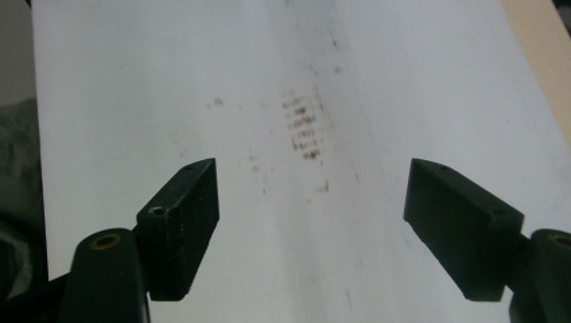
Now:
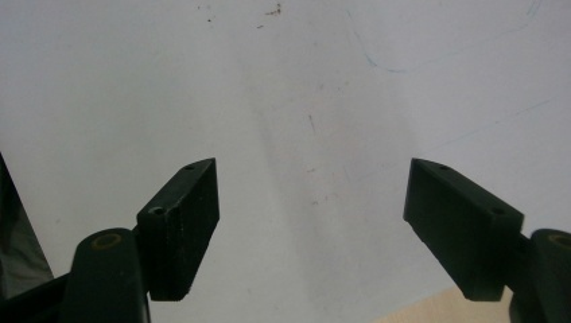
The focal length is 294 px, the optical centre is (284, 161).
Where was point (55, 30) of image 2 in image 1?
[131, 187]
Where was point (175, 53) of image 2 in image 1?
[230, 217]
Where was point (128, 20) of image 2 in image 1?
hidden
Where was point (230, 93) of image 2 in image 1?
[275, 260]
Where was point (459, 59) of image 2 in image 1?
hidden
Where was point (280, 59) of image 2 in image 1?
[324, 232]
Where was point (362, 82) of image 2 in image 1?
[400, 261]
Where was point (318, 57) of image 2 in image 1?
[359, 233]
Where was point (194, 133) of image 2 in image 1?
[236, 297]
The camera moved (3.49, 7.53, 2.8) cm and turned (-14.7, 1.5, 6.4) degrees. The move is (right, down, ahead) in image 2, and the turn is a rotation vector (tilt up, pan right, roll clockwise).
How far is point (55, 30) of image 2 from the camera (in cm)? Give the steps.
Same point in image 1: (131, 187)
Lens distortion: small
With the camera's turn undone = (131, 187) rotated by (14.7, -1.5, -6.4) degrees = (120, 129)
Disparity in y = 129 − 30 = 99 px
Pixels from centre = 129 − 161 = -32 px
Depth = (focal length × move down − pixels from centre × move ahead) ÷ disparity = (294 × 7.53 − (-32) × 2.8) ÷ 99 = (2213.82 − (-89.6)) ÷ 99 = 2303.42 ÷ 99 = 23.3 cm
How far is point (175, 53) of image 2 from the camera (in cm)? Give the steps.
Same point in image 1: (230, 217)
Lens distortion: small
With the camera's turn undone = (230, 217) rotated by (14.7, -1.5, -6.4) degrees = (225, 147)
Disparity in y = 147 − 53 = 94 px
Pixels from centre = 147 − 161 = -14 px
Depth = (focal length × move down − pixels from centre × move ahead) ÷ disparity = (294 × 7.53 − (-14) × 2.8) ÷ 94 = (2213.82 − (-39.2)) ÷ 94 = 2253.02 ÷ 94 = 24.0 cm
